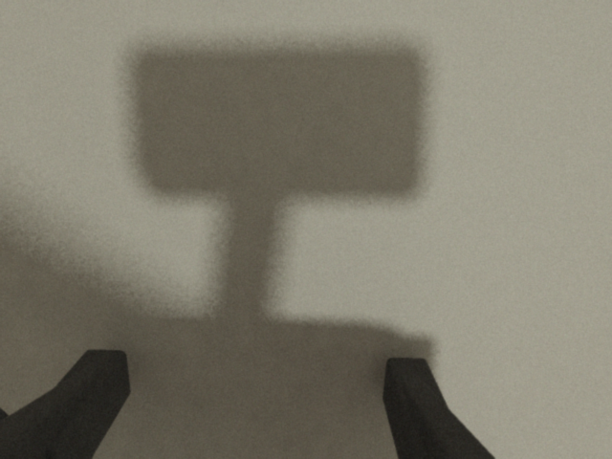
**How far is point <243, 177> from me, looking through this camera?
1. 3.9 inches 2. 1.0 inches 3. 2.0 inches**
1

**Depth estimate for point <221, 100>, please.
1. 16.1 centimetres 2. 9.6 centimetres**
2

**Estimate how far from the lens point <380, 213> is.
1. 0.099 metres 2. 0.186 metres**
1

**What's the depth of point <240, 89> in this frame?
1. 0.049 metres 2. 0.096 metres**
2

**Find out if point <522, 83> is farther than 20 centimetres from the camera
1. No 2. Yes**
1

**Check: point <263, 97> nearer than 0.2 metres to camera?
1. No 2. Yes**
2

